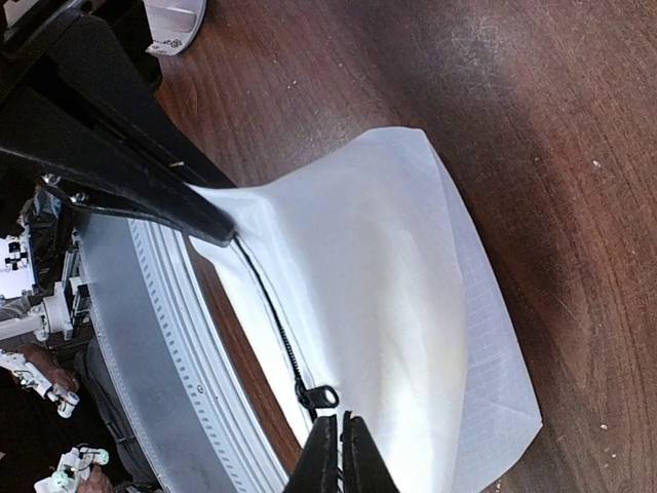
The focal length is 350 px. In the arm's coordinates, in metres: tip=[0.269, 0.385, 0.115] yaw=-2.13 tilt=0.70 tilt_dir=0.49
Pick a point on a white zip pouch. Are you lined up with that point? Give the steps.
White zip pouch: at (356, 254)
Spot straight below the gripper: (364, 411)
Offset right in the image ≈ -0.003 m
Offset up in the image ≈ 0.051 m
Image right, in the arm's axes = (cos(yaw), sin(yaw)) = (cos(-2.13), sin(-2.13)) = (-0.531, -0.848)
Image up, in the arm's axes = (-sin(yaw), cos(yaw)) = (0.848, -0.531)
Move = offset right * image right + offset up * image up = -0.003 * (-0.531, -0.848) + 0.051 * (0.848, -0.531) = (0.045, -0.025) m
Goal = tip + move = (0.269, 0.385) + (0.045, -0.025) = (0.314, 0.360) m
Length of the move = sqrt(0.045^2 + (-0.025)^2) = 0.051 m
Lined up (within 0.02 m)? 0.051 >= 0.02, so no
